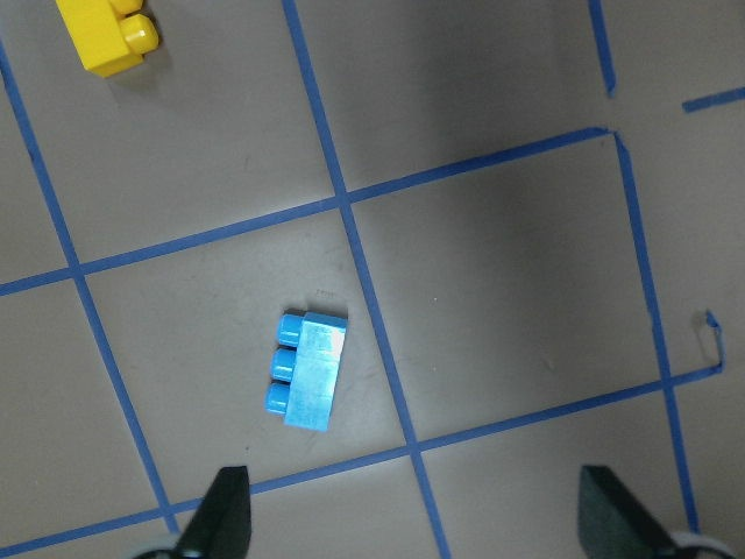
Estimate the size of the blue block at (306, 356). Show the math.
True size ≈ 9.9 cm
Opposite edges: (293, 426), (315, 313)
Size in pixels = √((315 − 293)² + (426 − 313)²) = 115 px
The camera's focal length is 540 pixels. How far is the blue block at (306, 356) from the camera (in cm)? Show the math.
Distance from the camera = focal length × true size / size in pixels = 540 × 9.9 / 115 = 46.5 cm
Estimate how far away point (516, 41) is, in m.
0.430
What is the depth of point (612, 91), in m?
0.440
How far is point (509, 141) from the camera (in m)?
0.445
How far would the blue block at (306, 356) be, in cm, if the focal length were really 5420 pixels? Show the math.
Distance from the camera = focal length × true size / size in pixels = 5420 × 9.9 / 115 = 466.6 cm
